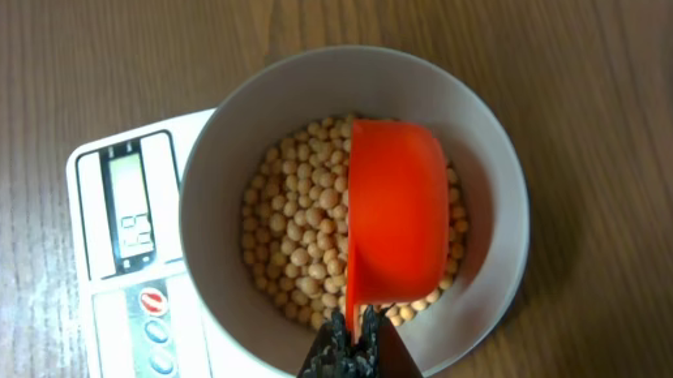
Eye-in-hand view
Query: Which object, the surface at (358,288) or the surface at (420,76), has more distance to the camera?
Result: The surface at (420,76)
Query: what is distance of the surface at (639,137) to the camera
Result: 0.233 metres
Query: Say the depth of the surface at (132,276).
Result: 0.207 metres
Query: The surface at (549,46) vs the surface at (451,177), which is nearer the lens?
Result: The surface at (451,177)
Query: What is the distance between the camera and the surface at (434,46)?
Result: 0.249 metres
